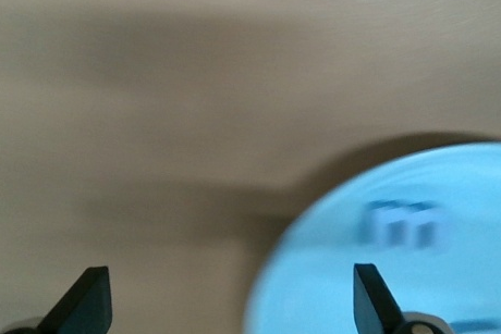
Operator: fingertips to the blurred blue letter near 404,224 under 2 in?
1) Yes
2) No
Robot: 2
